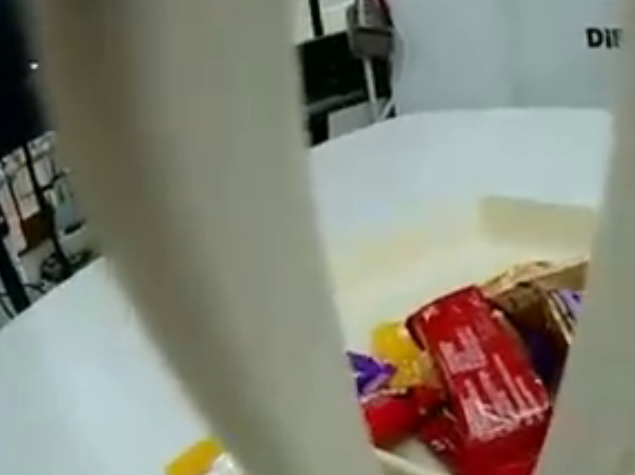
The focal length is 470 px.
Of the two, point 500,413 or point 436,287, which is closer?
point 500,413

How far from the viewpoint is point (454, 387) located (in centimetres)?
12.8

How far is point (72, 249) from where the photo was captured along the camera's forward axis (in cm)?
361.3

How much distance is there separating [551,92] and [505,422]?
2.54 metres

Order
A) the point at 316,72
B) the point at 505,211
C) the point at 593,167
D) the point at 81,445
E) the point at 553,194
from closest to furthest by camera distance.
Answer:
the point at 81,445, the point at 505,211, the point at 553,194, the point at 593,167, the point at 316,72

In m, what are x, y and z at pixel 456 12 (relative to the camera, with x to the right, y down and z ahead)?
(0.610, -1.173, 2.127)

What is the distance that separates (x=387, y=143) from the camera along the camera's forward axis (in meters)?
0.72

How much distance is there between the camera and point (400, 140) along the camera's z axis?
722 mm

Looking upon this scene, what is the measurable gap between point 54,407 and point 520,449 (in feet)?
0.96

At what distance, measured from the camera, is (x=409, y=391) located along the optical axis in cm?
14.9

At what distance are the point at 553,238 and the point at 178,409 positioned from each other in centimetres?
22.9

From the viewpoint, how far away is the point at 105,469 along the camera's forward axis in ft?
0.64

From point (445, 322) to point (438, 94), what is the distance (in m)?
2.42

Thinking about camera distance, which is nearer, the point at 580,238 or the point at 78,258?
the point at 580,238

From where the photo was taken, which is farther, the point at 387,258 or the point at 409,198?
the point at 409,198

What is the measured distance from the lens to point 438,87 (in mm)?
2351

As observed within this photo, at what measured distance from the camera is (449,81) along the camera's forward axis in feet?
7.54

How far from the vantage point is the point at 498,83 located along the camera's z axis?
2165 mm

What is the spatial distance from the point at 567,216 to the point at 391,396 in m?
0.17

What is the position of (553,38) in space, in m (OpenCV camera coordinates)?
(1.134, -1.107, 2.092)

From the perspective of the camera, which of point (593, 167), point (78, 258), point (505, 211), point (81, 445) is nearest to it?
point (81, 445)

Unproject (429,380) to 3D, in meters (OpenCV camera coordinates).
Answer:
(0.037, 0.048, 0.150)

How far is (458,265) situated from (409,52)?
93.28 inches
